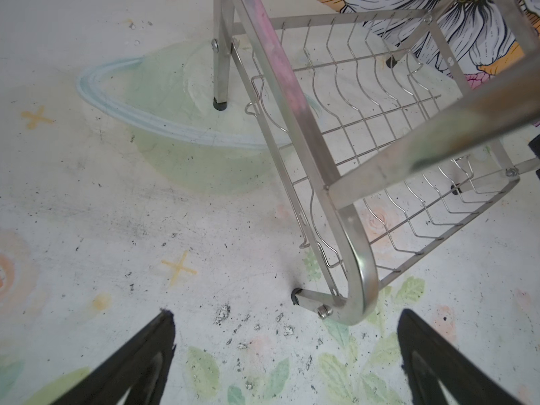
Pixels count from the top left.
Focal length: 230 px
Find the left/right offset of the rack leg located at (x=222, y=16) relative to the tips of the gripper. No need to be exact. -> Estimate: 0.05 meters to the left.
How should I move, left or right, to get my gripper in line with the steel dish rack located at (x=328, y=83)? -> For the steel dish rack, it's right.
How much up-down offset separates the rack leg located at (x=222, y=16) from the TCP's approach line in the tool frame? No need to be exact. -> It's 0.12 meters up.
What is the distance between the camera and the rack leg located at (x=222, y=16)? No need to be exact. -> It's roughly 0.18 meters from the lens.
